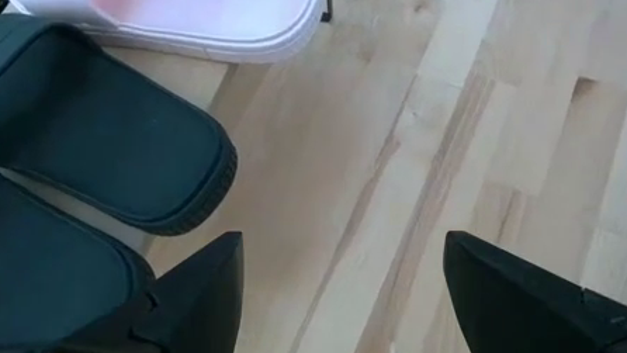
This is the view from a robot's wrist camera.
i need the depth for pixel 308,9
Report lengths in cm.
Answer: Roughly 20.6 centimeters
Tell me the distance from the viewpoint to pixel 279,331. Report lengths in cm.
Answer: Roughly 37.5 centimeters
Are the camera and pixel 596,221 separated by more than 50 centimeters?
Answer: Nope
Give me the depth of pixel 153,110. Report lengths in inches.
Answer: Roughly 8.8 inches
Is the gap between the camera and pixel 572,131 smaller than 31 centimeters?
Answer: Nope
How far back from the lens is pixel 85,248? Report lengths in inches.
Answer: Roughly 8.8 inches
